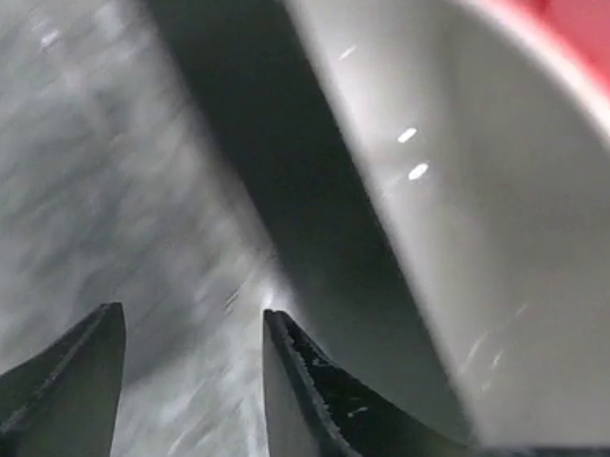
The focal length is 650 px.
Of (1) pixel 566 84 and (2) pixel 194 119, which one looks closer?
(1) pixel 566 84

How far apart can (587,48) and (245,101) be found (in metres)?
0.064

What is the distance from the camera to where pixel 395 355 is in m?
0.137

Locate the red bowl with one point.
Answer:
(517, 176)

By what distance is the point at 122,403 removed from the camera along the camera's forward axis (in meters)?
0.169

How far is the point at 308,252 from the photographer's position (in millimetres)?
141

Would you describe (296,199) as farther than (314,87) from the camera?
Yes

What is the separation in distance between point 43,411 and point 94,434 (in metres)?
0.032

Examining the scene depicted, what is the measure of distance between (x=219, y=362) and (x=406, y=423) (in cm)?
10.8

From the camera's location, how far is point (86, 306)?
0.528ft

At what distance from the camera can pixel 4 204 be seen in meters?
0.147

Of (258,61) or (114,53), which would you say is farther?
(114,53)

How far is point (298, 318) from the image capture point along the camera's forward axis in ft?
0.642

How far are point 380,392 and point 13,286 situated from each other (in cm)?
9.2

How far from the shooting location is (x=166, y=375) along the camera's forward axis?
0.176 meters

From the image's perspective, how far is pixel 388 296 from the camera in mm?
125

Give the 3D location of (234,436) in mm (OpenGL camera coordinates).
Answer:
(-21, -62, -190)

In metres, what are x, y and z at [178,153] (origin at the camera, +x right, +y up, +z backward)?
(-0.034, 0.020, -0.171)
